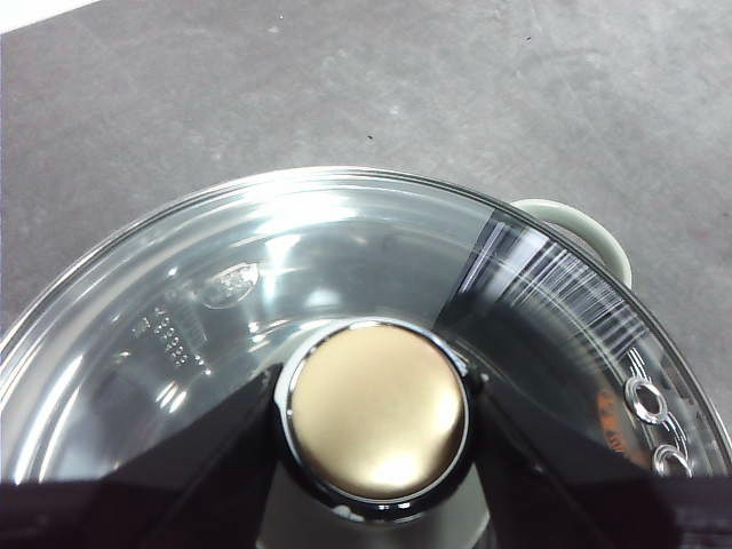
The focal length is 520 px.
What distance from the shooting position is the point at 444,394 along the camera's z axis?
11.2 centimetres

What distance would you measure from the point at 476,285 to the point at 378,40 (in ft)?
1.190

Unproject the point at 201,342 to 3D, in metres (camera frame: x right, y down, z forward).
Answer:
(-0.071, 0.028, 0.214)

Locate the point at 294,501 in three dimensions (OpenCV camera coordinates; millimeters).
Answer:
(-18, 50, 116)

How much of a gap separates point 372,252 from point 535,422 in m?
0.134

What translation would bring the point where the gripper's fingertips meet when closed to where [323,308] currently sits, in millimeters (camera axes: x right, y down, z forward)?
(-22, -13, 91)

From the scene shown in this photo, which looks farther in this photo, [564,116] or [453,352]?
[564,116]

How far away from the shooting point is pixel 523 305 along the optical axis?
0.712 ft

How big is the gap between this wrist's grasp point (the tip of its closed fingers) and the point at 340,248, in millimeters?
97

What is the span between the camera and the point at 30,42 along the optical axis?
459 millimetres

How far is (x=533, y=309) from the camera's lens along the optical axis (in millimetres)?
215

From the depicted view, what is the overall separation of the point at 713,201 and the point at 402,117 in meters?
0.265

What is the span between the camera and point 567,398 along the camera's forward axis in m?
0.206

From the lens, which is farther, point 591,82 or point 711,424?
point 591,82

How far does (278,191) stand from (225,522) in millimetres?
144

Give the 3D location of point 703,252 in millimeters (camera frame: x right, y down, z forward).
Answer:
(251, -18, 398)

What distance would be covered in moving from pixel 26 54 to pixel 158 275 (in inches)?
15.02

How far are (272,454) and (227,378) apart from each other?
0.105 metres

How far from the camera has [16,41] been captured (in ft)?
1.506

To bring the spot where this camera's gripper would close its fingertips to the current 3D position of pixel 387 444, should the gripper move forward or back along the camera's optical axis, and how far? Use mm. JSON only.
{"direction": "back", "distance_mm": 27}

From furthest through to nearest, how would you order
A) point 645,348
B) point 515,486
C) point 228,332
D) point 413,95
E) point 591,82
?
point 591,82, point 413,95, point 228,332, point 645,348, point 515,486

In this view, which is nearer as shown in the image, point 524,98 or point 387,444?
point 387,444

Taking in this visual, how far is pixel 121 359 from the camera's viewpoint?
0.644ft

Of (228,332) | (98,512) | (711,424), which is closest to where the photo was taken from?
(98,512)

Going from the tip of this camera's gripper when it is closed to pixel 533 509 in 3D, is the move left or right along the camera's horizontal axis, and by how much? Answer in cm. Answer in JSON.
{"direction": "right", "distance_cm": 2.8}

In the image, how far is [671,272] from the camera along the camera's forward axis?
385mm

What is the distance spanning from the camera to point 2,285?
33.4cm
